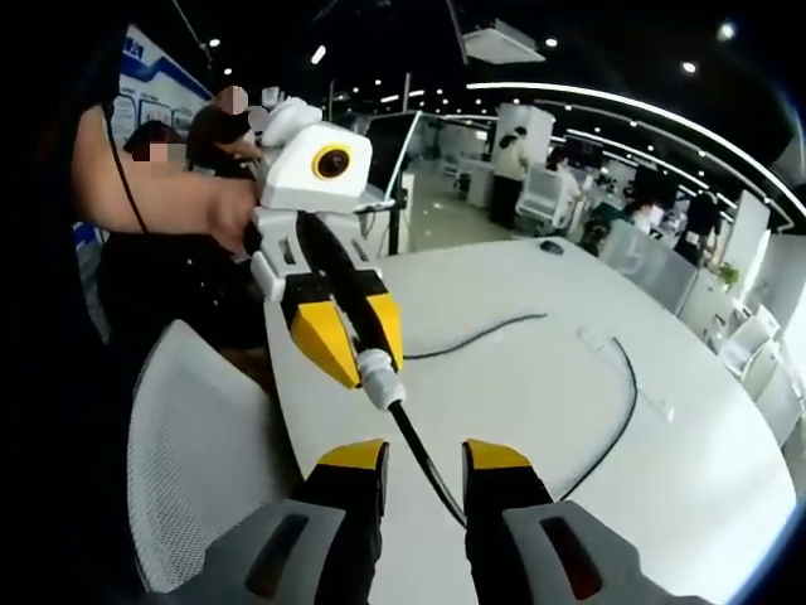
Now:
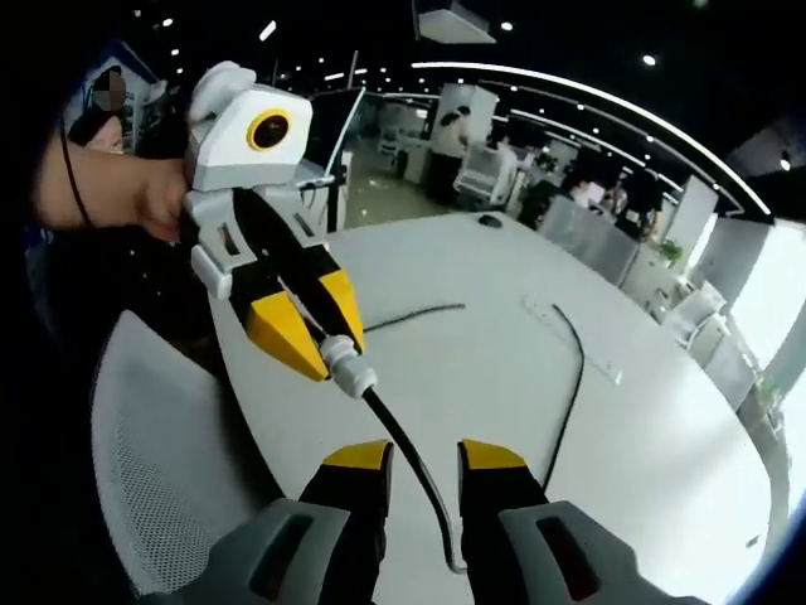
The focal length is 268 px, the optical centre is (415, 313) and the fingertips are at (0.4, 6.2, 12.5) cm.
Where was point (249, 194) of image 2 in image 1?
[312, 218]
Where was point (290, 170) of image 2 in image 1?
[350, 201]
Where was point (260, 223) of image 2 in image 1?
[319, 244]
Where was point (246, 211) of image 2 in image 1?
[307, 233]
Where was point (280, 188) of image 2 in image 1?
[340, 216]
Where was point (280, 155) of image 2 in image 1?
[341, 186]
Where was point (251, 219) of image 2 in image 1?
[311, 240]
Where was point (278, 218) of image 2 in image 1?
[336, 241]
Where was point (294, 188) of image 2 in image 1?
[352, 216]
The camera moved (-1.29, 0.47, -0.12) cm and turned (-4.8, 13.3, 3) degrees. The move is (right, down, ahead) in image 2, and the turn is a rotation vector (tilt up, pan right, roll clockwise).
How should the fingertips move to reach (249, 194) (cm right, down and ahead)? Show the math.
Match in image 1: (312, 218)
Lens distortion: too large to triangulate
Depth: about 14.1 cm
Right of the camera: about -11.1 cm
Down from the camera: about -7.9 cm
Offset = (right, down, depth) - fingertips = (-11.1, -7.9, 14.1) - (0.4, 6.2, 12.5) = (-11.5, -14.1, 1.6) cm
Between the fingers? no
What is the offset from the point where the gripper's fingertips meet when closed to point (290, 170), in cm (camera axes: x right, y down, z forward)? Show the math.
Match in image 1: (350, 201)
Lens distortion: too large to triangulate
Depth: about 15.1 cm
Right of the camera: about -8.6 cm
Down from the camera: about -9.9 cm
Offset = (right, down, depth) - fingertips = (-8.6, -9.9, 15.1) - (0.4, 6.2, 12.5) = (-9.0, -16.1, 2.6) cm
Between the fingers? no
